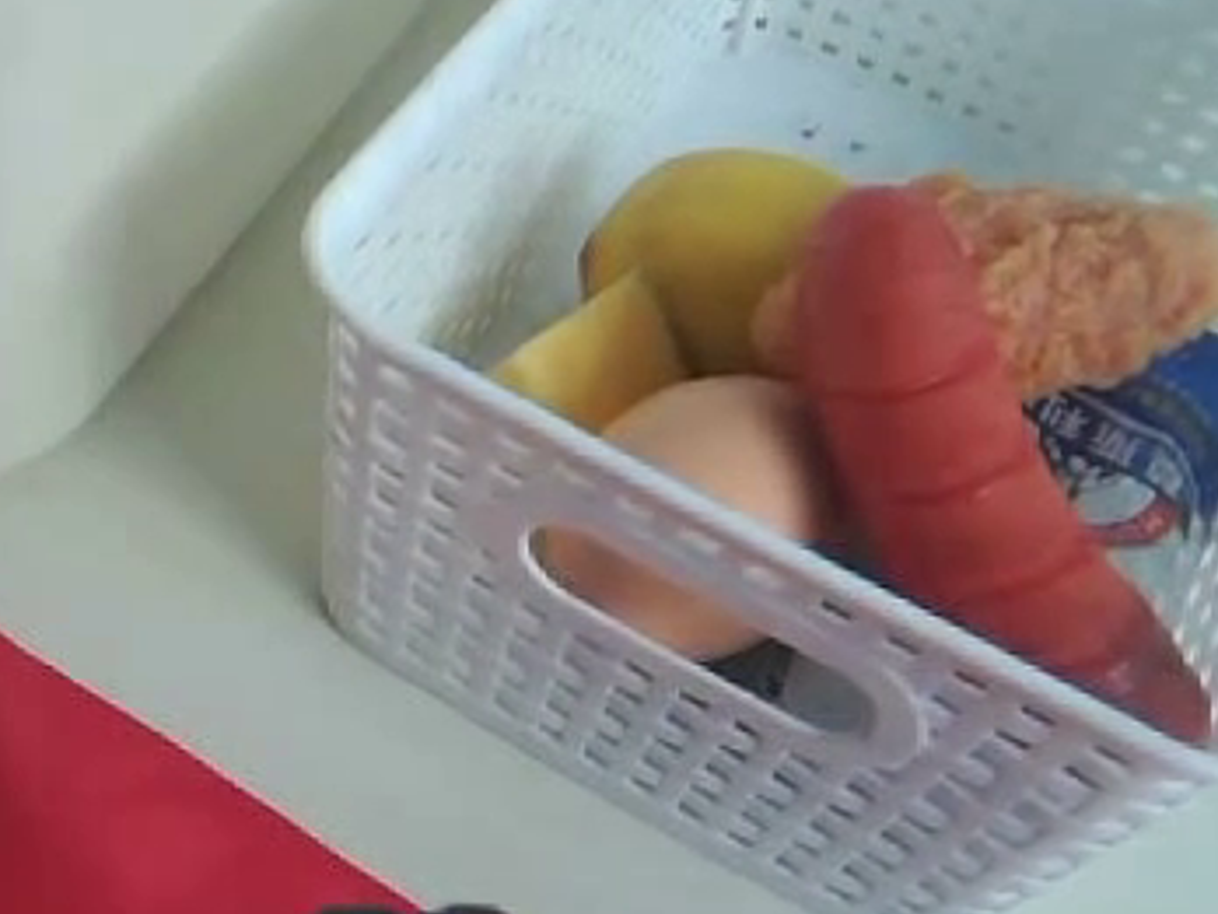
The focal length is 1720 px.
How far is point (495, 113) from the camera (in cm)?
27.7
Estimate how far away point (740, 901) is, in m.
0.284
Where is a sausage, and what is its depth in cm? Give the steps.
Pixel: (960, 516)
Edges: (871, 552), (1040, 460)
Size in the image = √((1040 − 871)² + (552 − 460)²) = 192 px
Actual size ≈ 2.6 cm
Distance from the camera = focal length × actual size / size in the image = 1720 × 2.6 / 192 = 23.3 cm
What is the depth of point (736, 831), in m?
0.278
